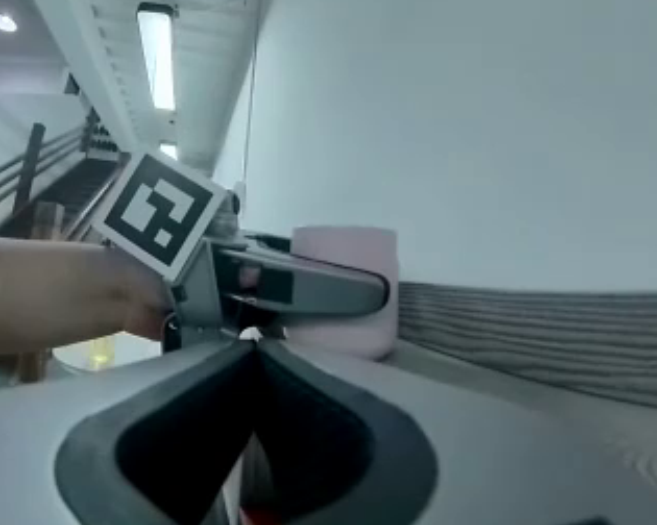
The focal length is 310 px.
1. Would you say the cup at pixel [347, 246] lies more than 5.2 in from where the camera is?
yes
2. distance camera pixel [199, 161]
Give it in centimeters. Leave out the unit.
455
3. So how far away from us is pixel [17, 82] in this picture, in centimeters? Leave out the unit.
361
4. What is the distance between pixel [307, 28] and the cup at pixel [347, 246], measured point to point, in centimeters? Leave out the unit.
71
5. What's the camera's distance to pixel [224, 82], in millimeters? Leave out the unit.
2342
